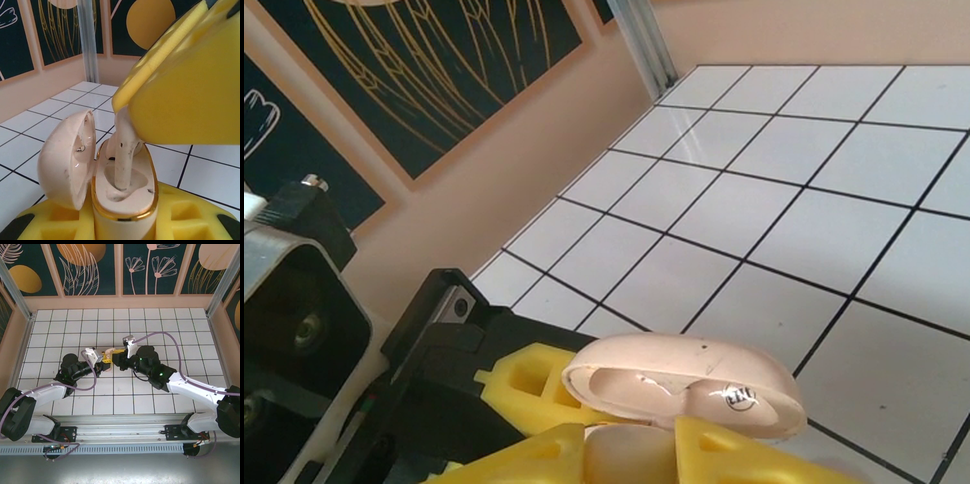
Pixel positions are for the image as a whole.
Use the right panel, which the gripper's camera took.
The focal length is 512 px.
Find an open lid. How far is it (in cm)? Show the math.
Pixel: (688, 379)
Edge pixels: (565, 369), (798, 396)
Apparent size = sqrt((798 - 565)^2 + (396 - 369)^2) = 235 px
True size: about 4.9 cm
Distance from the camera = focal length * true size / apparent size = 512 * 4.9 / 235 = 10.7 cm
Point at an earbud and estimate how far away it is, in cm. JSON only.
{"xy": [637, 470], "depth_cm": 8.6}
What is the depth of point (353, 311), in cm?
12.8
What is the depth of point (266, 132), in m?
0.525
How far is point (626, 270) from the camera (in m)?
0.509
